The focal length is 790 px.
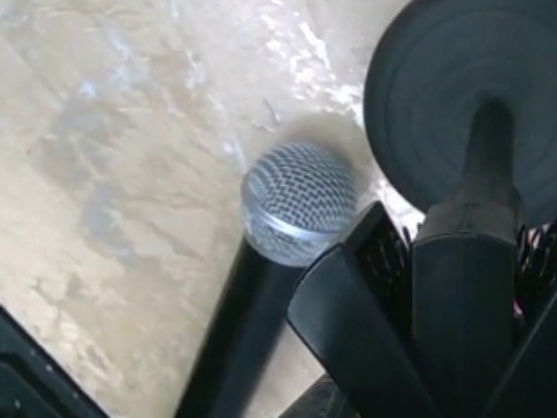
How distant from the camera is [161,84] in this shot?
15.15 inches

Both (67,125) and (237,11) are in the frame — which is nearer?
(237,11)

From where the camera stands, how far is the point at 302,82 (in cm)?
36.6

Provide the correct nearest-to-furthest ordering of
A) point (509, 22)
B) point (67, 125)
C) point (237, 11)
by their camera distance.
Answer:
point (509, 22), point (237, 11), point (67, 125)

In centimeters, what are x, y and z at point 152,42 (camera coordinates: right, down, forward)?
(-5.2, -7.3, 37.8)

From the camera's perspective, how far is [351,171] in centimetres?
35.9

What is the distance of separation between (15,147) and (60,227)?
0.04 meters

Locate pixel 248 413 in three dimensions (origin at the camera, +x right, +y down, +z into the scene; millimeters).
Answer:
(-16, 113, 443)

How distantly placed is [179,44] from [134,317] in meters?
0.15

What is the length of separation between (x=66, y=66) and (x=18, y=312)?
142mm

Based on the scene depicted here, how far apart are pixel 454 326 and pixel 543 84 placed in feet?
0.69

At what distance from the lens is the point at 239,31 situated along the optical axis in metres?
0.36

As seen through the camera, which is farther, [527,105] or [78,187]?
[78,187]

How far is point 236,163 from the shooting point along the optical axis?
391 mm

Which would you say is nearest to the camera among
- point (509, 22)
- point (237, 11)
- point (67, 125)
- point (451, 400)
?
point (451, 400)

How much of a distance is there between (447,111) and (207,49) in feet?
0.38

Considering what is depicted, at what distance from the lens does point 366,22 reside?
1.141 feet

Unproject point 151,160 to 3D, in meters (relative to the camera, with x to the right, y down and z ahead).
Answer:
(-0.057, -0.022, 0.401)

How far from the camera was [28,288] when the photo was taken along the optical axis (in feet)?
1.48

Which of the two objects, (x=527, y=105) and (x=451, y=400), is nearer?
(x=451, y=400)

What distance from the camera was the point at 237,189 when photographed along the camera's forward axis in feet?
1.30

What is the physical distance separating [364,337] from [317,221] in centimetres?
22.0

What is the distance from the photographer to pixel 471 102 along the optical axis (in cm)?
31.8
